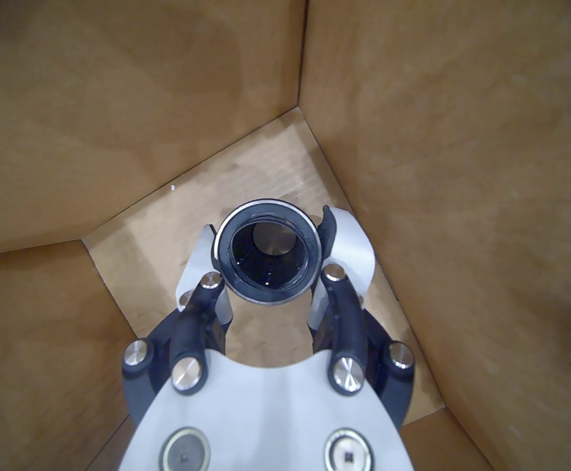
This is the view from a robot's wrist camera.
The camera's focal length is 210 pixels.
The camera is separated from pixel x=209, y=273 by 9 centimetres.
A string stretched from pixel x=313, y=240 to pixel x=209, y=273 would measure 5 centimetres.
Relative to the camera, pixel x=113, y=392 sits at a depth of 14 centimetres.
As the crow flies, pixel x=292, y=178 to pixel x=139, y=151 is 10 centimetres.
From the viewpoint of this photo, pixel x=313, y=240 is 10 centimetres away.
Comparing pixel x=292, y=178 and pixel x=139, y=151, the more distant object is pixel x=292, y=178.
